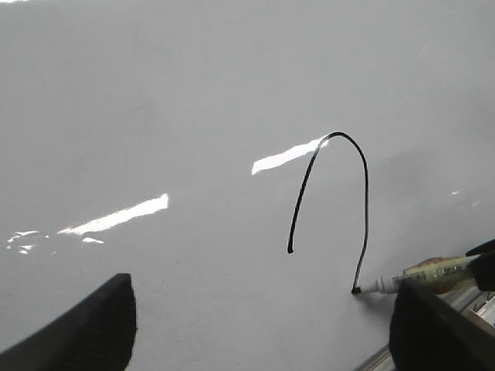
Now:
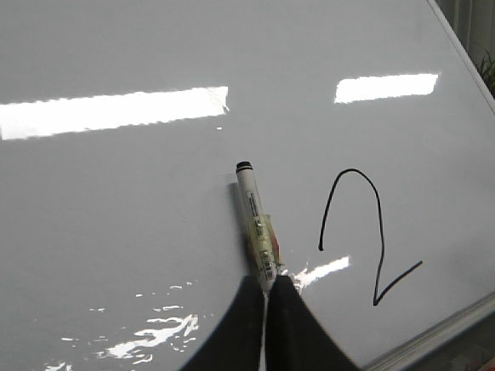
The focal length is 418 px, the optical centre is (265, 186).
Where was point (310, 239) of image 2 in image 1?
[277, 239]
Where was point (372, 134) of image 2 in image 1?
[366, 78]
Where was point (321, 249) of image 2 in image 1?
[290, 251]
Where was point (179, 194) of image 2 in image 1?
[91, 202]
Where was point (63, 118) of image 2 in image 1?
out of view
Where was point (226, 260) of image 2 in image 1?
[164, 289]
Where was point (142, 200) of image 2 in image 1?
[32, 220]
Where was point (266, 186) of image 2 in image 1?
[222, 172]
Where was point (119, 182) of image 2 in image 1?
out of view
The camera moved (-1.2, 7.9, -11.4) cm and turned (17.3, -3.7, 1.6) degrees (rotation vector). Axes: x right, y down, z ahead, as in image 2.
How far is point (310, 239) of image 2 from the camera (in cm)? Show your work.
Same point in image 1: (277, 239)
Lens distortion: small
With the camera's turn undone = (277, 239) rotated by (-17.3, 3.7, -1.6) degrees = (310, 376)
Disparity in y = 376 − 239 = 137 px
Pixels from centre = 376 − 186 = 190 px
Depth = (focal length × move down − pixels from centre × move ahead) / disparity = (418 × 7.9 − 190 × (-11.4)) / 137 = (3302.2 − (-2166)) / 137 = 5468.2 / 137 = 39.9 cm
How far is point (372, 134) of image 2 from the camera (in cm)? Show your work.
Same point in image 1: (366, 78)
Lens distortion: small
With the camera's turn undone = (366, 78) rotated by (-17.3, 3.7, -1.6) degrees = (390, 203)
Disparity in y = 203 − 134 = 69 px
Pixels from centre = 203 − 186 = 17 px
Depth = (focal length × move down − pixels from centre × move ahead) / disparity = (418 × 7.9 − 17 × (-11.4)) / 69 = (3302.2 − (-193.8)) / 69 = 3496 / 69 = 50.7 cm
